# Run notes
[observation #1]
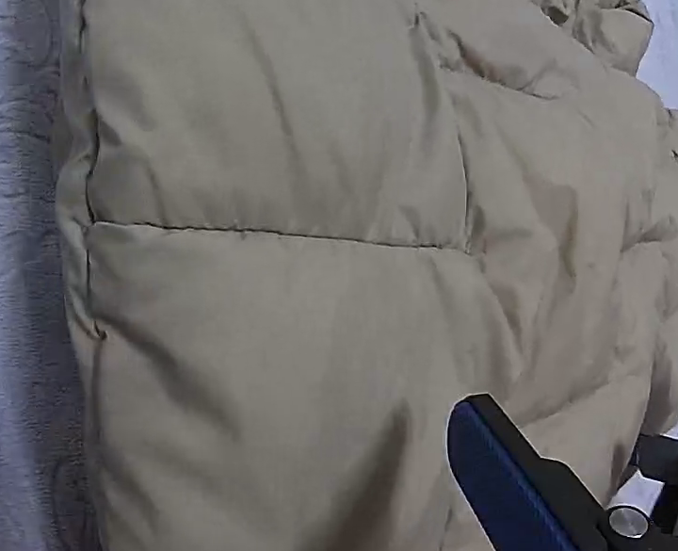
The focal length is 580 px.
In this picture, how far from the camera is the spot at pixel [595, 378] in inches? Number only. 9.0
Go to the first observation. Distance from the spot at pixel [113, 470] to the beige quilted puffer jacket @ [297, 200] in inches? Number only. 2.4
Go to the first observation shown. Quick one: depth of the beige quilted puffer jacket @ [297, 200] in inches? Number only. 4.3
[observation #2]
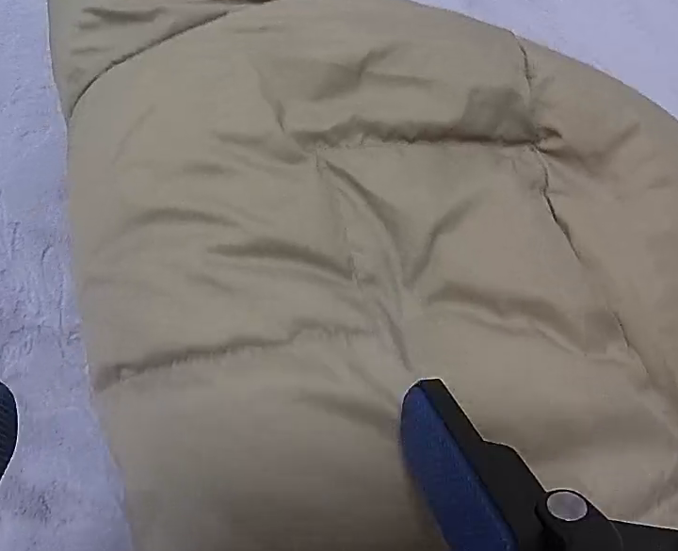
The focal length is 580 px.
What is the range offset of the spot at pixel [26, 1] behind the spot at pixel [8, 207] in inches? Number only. 1.4
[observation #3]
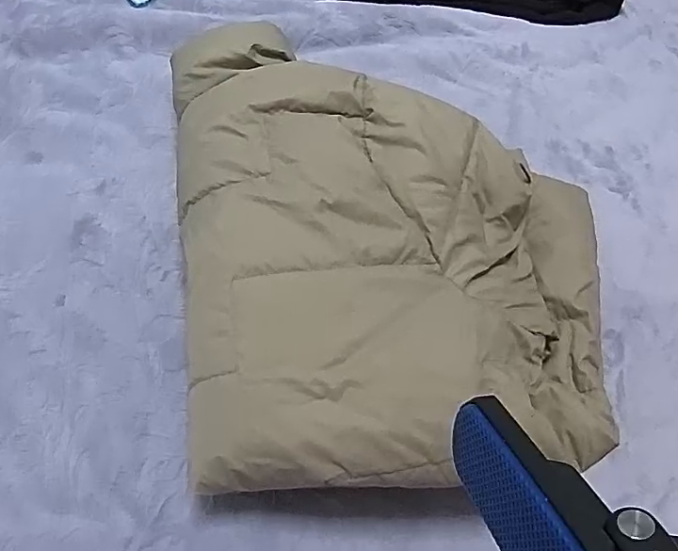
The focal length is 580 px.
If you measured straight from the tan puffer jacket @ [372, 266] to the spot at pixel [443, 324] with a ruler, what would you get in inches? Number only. 2.2
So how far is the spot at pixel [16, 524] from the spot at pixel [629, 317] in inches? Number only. 20.8
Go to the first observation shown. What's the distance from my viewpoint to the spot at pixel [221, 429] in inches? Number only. 3.9
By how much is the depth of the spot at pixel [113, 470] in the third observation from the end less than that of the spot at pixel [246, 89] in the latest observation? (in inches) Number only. 12.7
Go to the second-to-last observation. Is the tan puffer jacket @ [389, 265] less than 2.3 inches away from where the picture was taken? No.
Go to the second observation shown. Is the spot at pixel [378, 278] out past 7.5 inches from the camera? No.
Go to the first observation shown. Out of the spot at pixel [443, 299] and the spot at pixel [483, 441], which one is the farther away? spot at pixel [443, 299]
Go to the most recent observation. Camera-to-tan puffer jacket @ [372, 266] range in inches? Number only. 14.3
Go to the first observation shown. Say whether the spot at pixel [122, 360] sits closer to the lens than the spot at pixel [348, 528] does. Yes.
